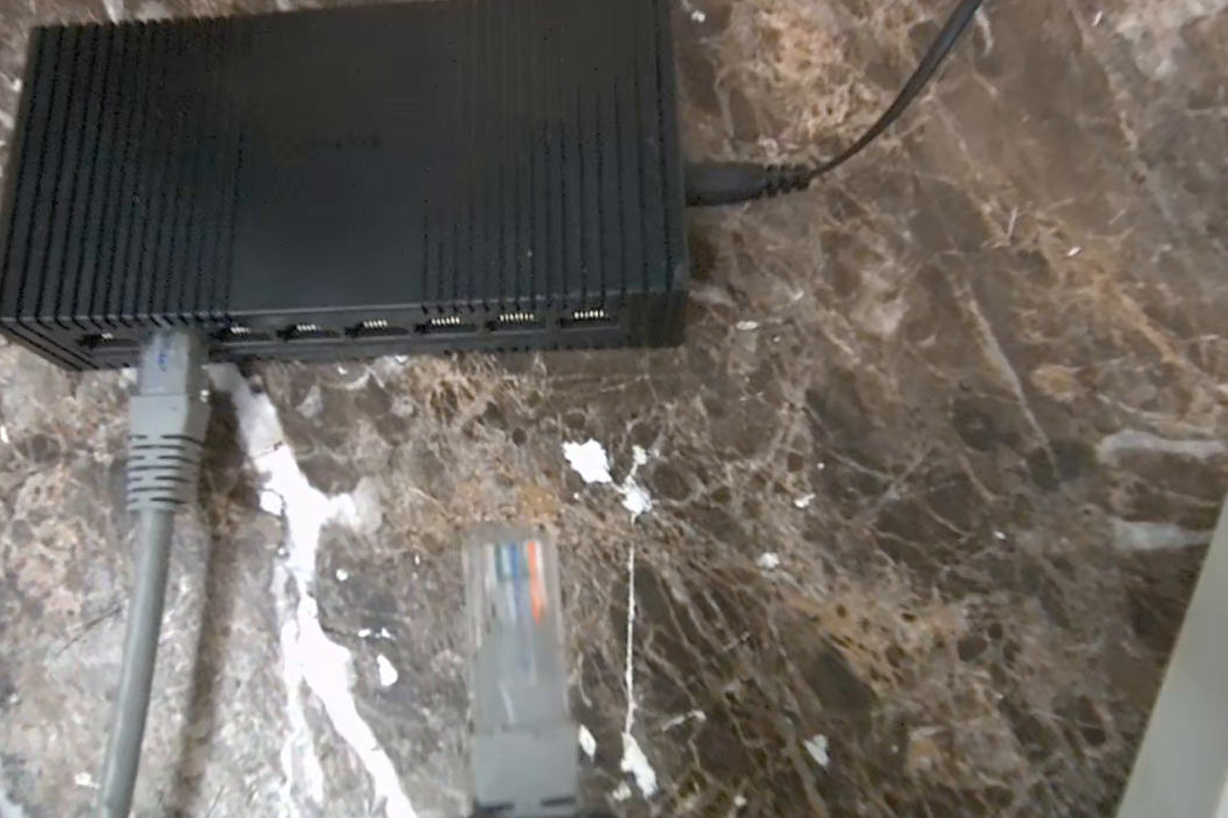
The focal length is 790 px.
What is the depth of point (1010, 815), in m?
0.143
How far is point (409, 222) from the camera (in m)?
0.154
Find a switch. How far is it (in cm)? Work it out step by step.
Location: (347, 166)
Endpoints: (5, 190), (683, 162)
Size in pixels = √((683 - 5)² + (190 - 162)²) = 679 px
Physical size ≈ 13.8 cm
Distance = focal length · physical size / size in pixels = 790 · 13.8 / 679 = 16.1 cm
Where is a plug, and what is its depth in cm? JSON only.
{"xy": [513, 617], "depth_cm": 9.8}
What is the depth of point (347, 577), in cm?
16.5
